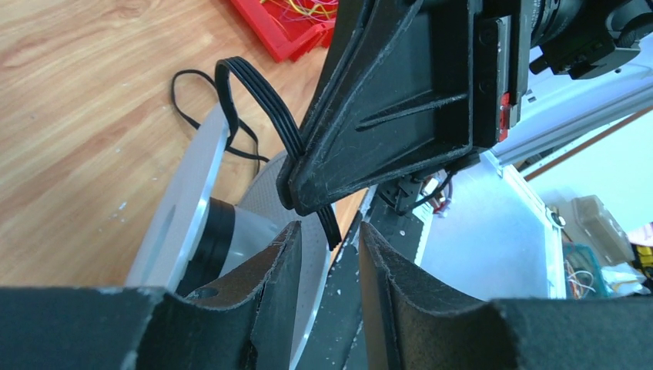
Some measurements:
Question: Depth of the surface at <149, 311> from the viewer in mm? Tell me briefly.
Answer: The surface at <149, 311> is at a depth of 32 mm.

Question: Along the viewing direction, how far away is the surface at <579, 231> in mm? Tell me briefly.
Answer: The surface at <579, 231> sits 1964 mm from the camera.

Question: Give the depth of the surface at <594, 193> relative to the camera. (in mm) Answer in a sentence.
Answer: The distance from the camera to the surface at <594, 193> comes out to 2089 mm.

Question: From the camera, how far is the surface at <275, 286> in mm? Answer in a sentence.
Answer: From where the picture was taken, the surface at <275, 286> is about 79 mm away.

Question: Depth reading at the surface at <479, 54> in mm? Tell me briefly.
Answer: The depth at the surface at <479, 54> is 127 mm.

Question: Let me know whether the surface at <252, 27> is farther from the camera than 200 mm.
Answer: Yep

